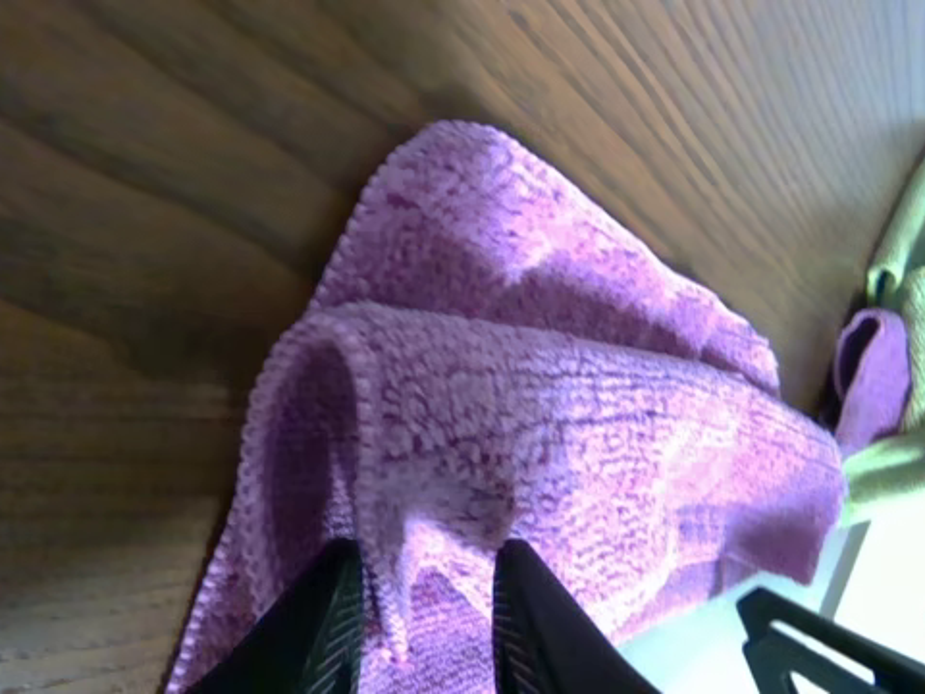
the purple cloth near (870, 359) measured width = 2.0 inches
